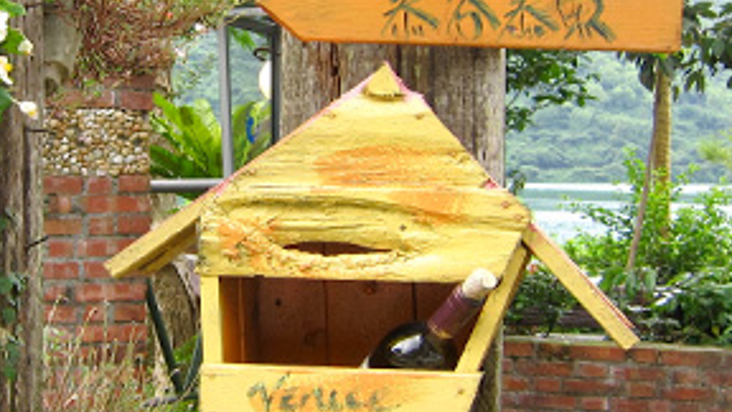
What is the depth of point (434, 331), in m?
2.02
